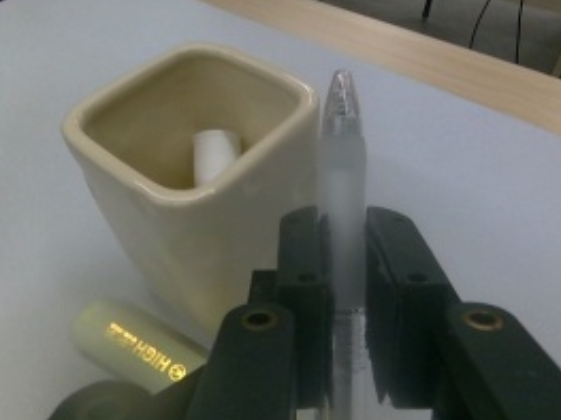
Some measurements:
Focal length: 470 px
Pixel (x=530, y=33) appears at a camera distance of 162 centimeters.
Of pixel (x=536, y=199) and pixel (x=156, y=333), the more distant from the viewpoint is pixel (x=536, y=199).
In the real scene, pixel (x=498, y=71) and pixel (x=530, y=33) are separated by 149 centimeters, point to point.
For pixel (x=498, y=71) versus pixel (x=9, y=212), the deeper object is pixel (x=498, y=71).
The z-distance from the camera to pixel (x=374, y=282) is 9 centimeters.
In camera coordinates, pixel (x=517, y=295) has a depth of 24 centimeters.
